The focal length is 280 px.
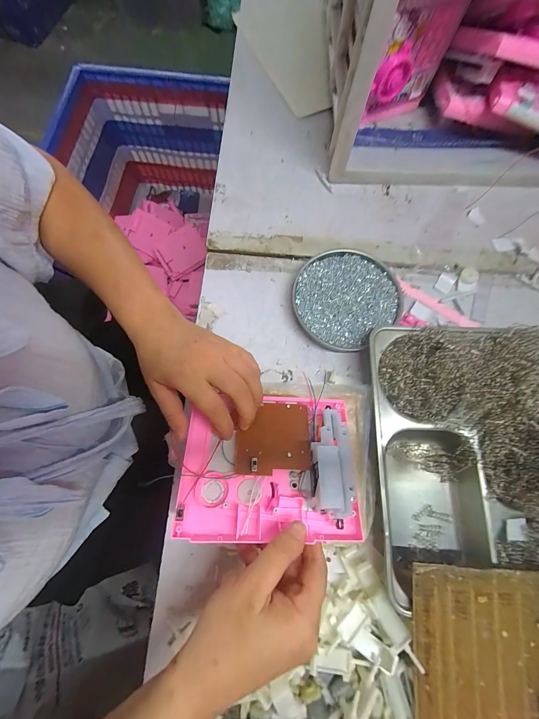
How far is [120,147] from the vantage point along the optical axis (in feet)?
3.465

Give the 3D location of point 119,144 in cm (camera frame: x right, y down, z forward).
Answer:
(-56.2, -80.8, 105.4)

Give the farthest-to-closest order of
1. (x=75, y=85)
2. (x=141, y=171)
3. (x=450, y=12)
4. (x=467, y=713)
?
1. (x=141, y=171)
2. (x=75, y=85)
3. (x=450, y=12)
4. (x=467, y=713)

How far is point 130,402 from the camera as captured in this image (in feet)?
1.000

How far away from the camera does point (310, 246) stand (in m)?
0.386

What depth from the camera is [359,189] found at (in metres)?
0.420

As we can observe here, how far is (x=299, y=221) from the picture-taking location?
1.317ft

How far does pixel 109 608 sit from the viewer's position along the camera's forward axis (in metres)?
0.710

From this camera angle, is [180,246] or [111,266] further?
[180,246]

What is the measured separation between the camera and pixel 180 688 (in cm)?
17.2

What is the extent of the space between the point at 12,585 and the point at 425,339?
1.370ft

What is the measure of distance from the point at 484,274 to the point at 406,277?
0.353ft

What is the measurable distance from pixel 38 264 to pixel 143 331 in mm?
141

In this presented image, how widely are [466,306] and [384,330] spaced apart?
0.145 metres

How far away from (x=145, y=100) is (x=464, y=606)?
54.04 inches

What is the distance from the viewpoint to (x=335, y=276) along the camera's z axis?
361 millimetres

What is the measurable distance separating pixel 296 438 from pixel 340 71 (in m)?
0.526

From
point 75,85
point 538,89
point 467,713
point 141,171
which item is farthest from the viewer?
point 141,171

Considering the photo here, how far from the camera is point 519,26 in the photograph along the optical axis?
341mm

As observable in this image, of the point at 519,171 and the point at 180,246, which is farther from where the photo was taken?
the point at 180,246

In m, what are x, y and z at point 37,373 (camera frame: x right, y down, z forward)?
(-0.177, 0.011, 0.215)

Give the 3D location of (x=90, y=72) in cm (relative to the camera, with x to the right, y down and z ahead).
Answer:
(-54.1, -86.6, 84.7)
